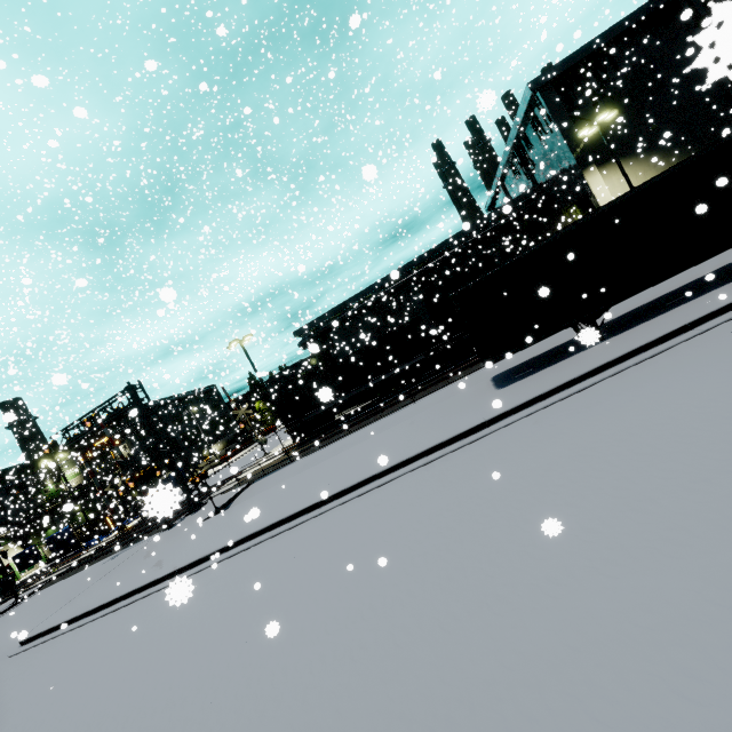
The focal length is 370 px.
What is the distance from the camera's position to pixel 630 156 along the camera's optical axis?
27.5 m

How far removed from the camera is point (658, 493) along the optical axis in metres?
4.60

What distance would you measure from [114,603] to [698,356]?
18.4m

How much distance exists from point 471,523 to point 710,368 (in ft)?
17.9

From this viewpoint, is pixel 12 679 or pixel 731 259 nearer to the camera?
pixel 12 679

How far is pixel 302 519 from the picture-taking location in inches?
425

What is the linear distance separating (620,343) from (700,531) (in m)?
7.94

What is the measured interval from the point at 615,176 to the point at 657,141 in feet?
11.2

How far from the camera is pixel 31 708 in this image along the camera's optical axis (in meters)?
8.27

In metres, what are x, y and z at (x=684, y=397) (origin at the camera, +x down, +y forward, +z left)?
(0.55, 6.45, -5.61)

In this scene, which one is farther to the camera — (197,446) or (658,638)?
(197,446)

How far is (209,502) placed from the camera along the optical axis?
914 inches

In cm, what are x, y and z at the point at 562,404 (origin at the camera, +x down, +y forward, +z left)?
(95, 910, -488)

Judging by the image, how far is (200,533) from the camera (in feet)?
51.0

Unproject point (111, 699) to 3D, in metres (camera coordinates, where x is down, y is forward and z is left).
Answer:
(6.19, 6.80, 4.73)

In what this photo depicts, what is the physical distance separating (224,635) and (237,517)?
836 centimetres

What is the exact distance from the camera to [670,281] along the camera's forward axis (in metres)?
15.6

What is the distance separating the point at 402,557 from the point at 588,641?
3327 mm

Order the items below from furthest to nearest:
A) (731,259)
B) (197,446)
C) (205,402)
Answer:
(205,402), (197,446), (731,259)

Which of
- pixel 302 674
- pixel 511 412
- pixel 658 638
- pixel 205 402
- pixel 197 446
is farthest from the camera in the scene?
pixel 205 402

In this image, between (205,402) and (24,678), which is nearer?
(24,678)

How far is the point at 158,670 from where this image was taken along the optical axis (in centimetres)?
691

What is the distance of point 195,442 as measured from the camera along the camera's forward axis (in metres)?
66.8
